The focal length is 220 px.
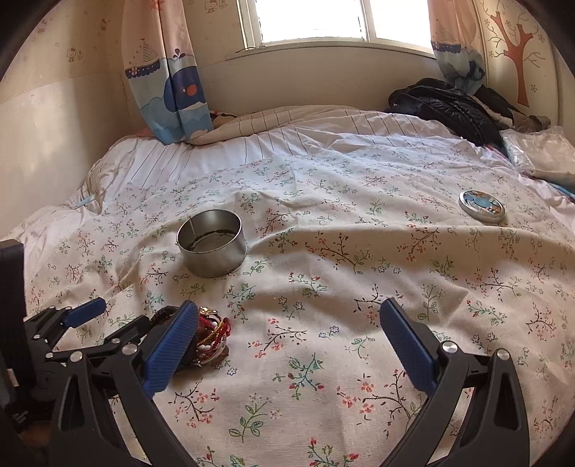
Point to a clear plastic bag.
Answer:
(539, 154)

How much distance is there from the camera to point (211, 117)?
948 millimetres

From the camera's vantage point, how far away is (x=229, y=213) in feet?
1.097

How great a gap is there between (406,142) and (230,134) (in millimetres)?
698

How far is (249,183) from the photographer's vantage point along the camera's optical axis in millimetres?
490

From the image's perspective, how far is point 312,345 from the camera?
183 mm

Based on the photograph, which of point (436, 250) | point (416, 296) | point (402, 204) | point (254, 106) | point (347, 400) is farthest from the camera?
point (254, 106)

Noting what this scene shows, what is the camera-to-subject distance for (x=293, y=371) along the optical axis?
16.5 centimetres

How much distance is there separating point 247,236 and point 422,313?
0.274 metres

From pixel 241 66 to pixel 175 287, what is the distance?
3.634ft

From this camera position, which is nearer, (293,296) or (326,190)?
(293,296)

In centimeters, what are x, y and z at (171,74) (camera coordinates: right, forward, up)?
(-53.3, 67.9, 75.8)

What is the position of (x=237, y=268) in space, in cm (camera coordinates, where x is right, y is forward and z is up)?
(-7.3, 30.8, -3.8)

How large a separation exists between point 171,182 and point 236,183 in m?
0.284

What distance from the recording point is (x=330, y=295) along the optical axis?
232 millimetres

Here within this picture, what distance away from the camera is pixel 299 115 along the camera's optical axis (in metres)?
0.833

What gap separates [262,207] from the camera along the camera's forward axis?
37.0 centimetres

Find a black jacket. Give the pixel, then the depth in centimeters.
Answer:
[445, 104], 59.8 centimeters

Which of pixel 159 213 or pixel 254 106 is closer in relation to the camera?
pixel 159 213
